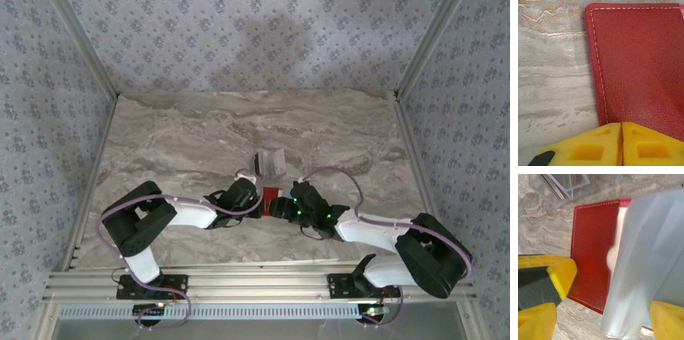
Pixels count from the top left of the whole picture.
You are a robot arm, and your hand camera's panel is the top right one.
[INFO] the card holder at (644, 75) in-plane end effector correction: right: 0.013 m, up: 0.021 m
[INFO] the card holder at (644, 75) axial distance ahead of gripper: 0.019 m
